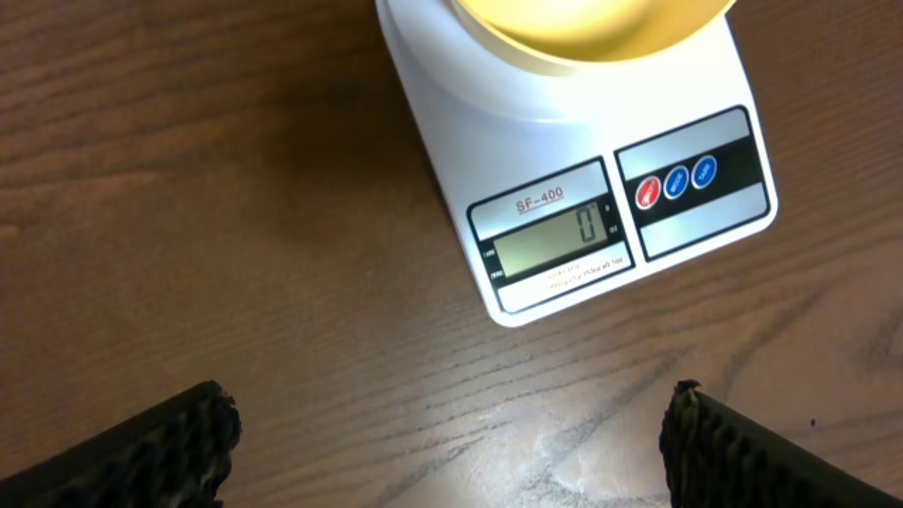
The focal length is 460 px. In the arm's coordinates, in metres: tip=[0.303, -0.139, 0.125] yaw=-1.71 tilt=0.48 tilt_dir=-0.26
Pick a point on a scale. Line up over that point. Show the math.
Scale: at (620, 212)
Where the gripper would land: (436, 327)
Offset right in the image ≈ 0.084 m
Offset up in the image ≈ 0.056 m
Image right, in the arm's axes = (cos(yaw), sin(yaw)) = (cos(-1.71), sin(-1.71)) = (-0.139, -0.990)
Image up, in the arm's axes = (-sin(yaw), cos(yaw)) = (0.990, -0.139)
Move = offset right × image right + offset up × image up = 0.084 × (-0.139, -0.990) + 0.056 × (0.990, -0.139) = (0.044, -0.091) m
New position = tip + move = (0.303, -0.139) + (0.044, -0.091) = (0.347, -0.230) m
Length of the move = √(0.044² + (-0.091)²) = 0.101 m
Lined up already (within 0.02 m)? 0.101 ≥ 0.02, so no
